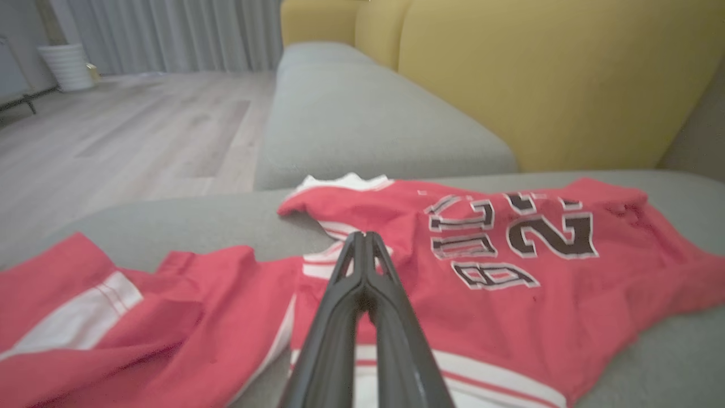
The yellow back cushion near (538, 79) lies at roughly 576 mm from the camera.
The distance between the lens and the spot at pixel (602, 117) is 502 mm.
The camera is separated from the spot at pixel (611, 247) by 249 mm.
